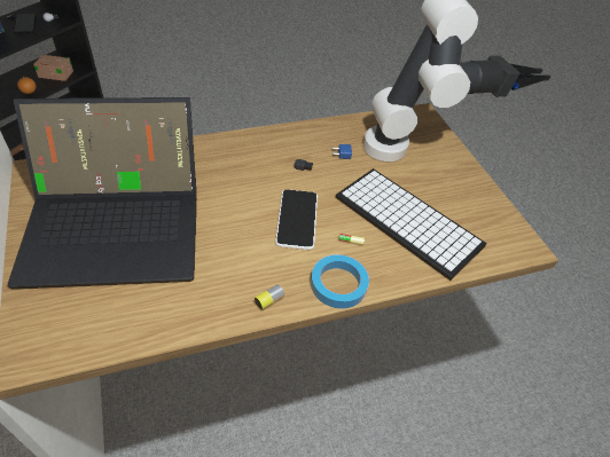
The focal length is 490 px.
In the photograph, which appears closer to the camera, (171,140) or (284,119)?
(171,140)

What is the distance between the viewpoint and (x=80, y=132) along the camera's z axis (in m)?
0.953

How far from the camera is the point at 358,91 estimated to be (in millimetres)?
2854

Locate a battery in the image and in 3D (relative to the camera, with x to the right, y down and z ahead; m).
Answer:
(270, 297), at (-0.063, 0.123, 0.873)

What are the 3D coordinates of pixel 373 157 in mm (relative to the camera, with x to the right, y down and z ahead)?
(163, -170, 1183)

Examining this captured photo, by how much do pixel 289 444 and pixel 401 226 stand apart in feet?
2.871

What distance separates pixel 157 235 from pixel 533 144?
90.49 inches

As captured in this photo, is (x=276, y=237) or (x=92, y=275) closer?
(x=92, y=275)

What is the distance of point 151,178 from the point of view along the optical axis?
3.322ft

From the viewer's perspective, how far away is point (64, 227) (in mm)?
951

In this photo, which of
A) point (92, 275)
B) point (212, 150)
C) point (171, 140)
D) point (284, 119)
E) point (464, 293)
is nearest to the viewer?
point (92, 275)

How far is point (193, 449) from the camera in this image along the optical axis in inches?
58.32

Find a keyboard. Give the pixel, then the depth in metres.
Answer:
[412,223], 1.032 metres

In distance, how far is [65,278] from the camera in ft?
2.867

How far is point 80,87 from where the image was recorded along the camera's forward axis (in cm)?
216.9

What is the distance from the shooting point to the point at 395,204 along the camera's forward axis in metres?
1.066

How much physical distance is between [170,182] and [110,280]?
24.8cm

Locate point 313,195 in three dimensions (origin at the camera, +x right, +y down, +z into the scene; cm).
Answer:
(1.9, -7.3, 107.6)

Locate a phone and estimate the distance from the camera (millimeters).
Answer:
(297, 220), 1023 millimeters

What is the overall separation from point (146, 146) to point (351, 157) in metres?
0.478
